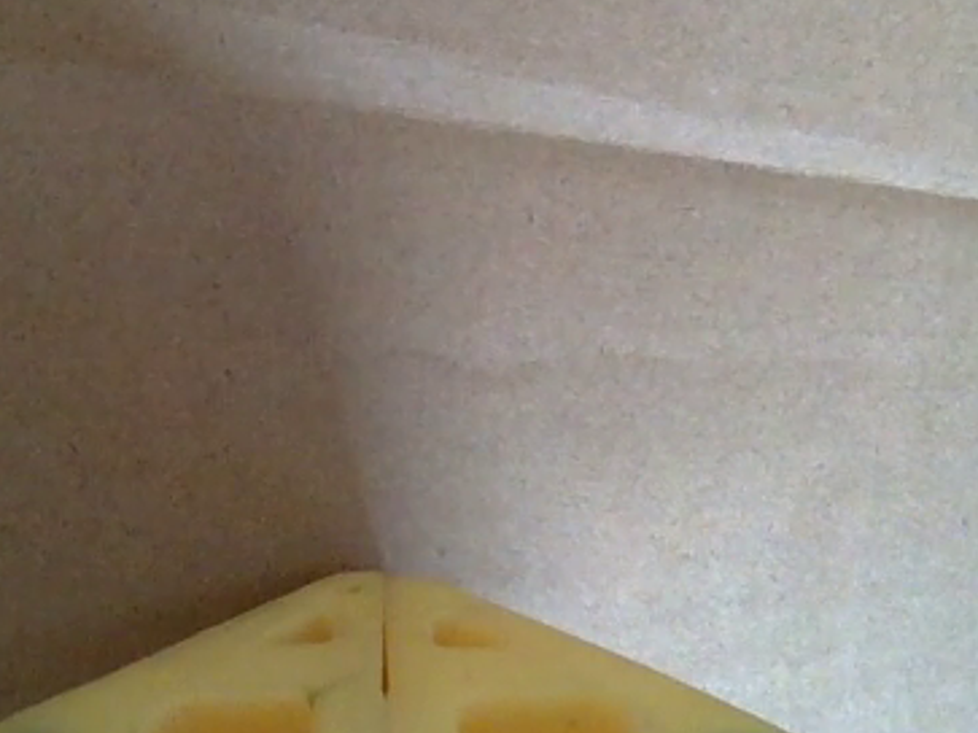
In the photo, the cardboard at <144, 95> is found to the left of the gripper.
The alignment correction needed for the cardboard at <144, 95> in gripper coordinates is 18 mm to the left and 46 mm up.
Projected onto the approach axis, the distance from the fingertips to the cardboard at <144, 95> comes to 8 mm.
